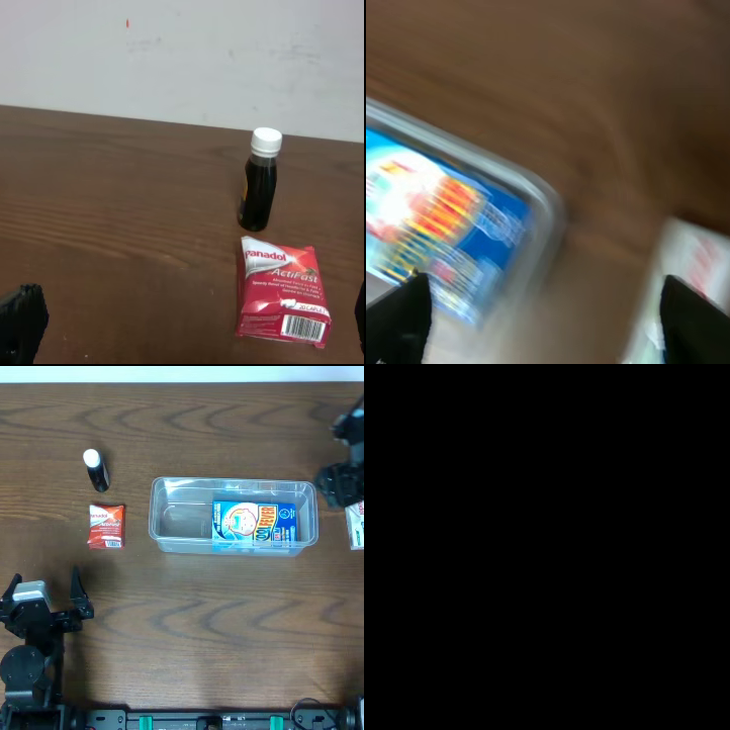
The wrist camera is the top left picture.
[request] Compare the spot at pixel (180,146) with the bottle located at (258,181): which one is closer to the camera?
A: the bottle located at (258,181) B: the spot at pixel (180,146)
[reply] A
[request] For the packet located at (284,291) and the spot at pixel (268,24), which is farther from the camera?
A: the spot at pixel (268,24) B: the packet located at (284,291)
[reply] A
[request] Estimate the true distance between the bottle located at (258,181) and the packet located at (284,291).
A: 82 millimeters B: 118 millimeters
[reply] B
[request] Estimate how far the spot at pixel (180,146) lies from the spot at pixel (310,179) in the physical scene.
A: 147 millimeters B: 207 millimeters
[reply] B
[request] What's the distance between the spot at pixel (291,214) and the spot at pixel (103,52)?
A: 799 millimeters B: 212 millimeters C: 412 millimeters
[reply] C
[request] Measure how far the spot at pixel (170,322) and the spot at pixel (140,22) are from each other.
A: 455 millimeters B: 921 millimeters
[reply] A
